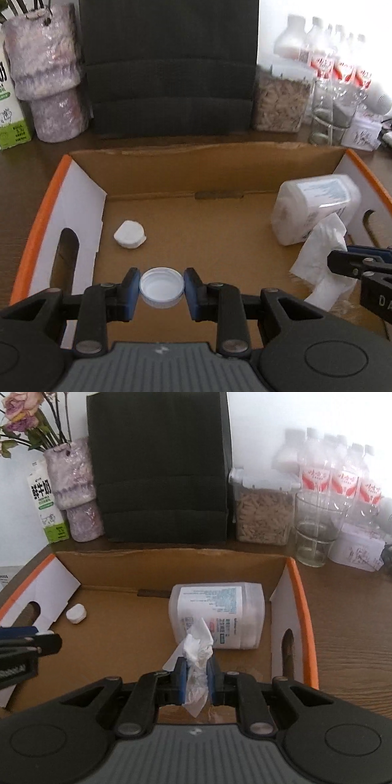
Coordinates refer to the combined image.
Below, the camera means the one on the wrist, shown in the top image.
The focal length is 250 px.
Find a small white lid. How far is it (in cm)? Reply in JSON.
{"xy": [129, 234], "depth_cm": 24.1}
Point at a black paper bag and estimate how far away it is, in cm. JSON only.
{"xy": [169, 63], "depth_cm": 31.5}
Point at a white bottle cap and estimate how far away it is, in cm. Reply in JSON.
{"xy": [162, 287], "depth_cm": 13.2}
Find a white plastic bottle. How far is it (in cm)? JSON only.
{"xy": [315, 210], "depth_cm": 19.0}
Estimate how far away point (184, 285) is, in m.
0.129
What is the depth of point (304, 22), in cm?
30.8
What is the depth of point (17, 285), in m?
0.139
